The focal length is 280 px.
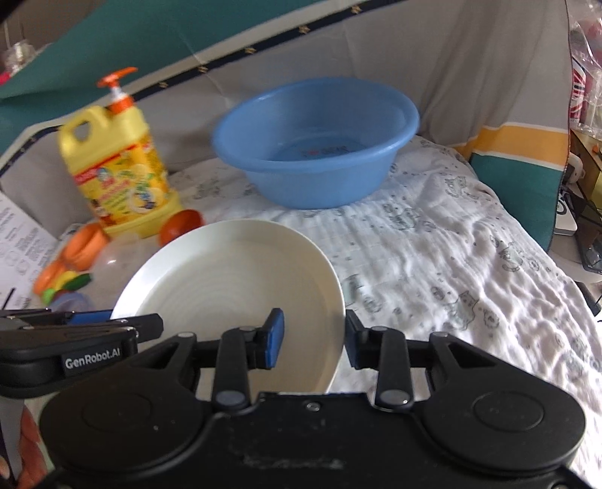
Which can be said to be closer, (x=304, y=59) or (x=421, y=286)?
(x=421, y=286)

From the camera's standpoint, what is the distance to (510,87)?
1.035ft

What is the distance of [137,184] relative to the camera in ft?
1.09

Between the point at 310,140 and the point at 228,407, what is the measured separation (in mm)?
470

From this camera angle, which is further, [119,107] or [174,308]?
[119,107]

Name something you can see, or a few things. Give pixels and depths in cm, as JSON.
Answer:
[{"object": "cloth", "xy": [470, 263], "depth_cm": 24.9}, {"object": "blue wash basin", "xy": [316, 143], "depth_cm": 45.7}, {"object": "large white plate", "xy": [233, 278], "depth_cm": 19.0}, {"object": "small orange bowl", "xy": [181, 226], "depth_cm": 34.1}]

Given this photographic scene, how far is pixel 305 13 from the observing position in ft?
1.04

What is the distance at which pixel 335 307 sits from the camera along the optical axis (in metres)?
0.15

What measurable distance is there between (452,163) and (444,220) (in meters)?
0.14

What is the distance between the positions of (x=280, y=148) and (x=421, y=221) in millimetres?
276

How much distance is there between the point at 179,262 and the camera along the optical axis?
20.1cm

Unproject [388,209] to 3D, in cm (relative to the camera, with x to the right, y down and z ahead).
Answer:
(9.3, -4.7, 32.7)

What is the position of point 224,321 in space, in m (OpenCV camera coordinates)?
(-0.059, 0.049, 0.176)

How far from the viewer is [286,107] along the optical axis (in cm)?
42.9

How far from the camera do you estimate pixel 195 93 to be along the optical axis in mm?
421

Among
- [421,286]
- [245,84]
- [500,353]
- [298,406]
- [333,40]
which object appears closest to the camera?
[298,406]

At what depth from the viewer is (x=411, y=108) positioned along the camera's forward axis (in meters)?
0.32

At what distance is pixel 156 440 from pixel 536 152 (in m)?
0.47
